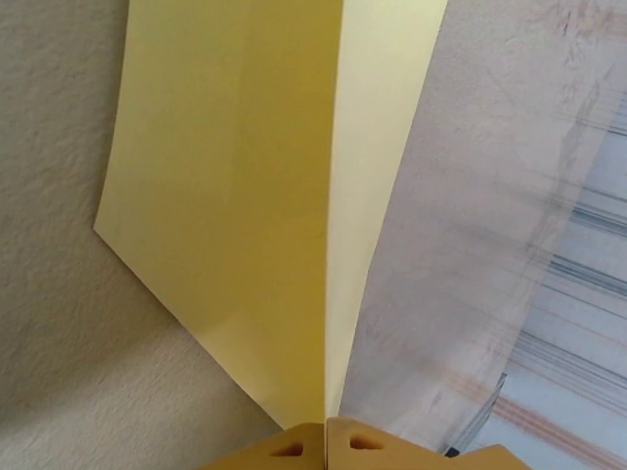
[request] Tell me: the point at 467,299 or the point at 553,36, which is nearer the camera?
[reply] The point at 553,36.
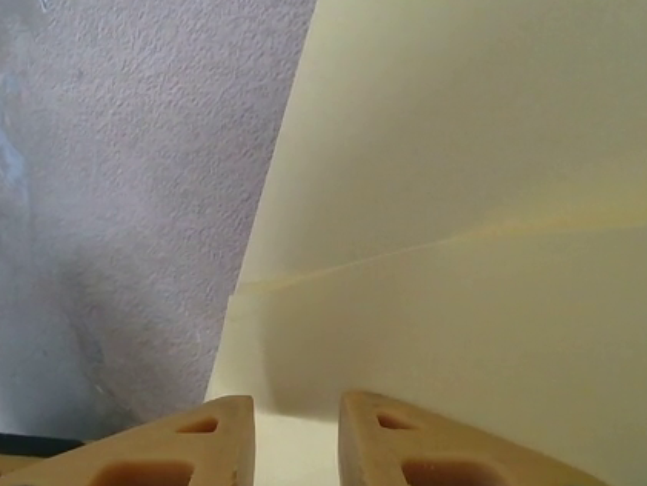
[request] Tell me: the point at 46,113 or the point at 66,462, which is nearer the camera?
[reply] The point at 66,462.
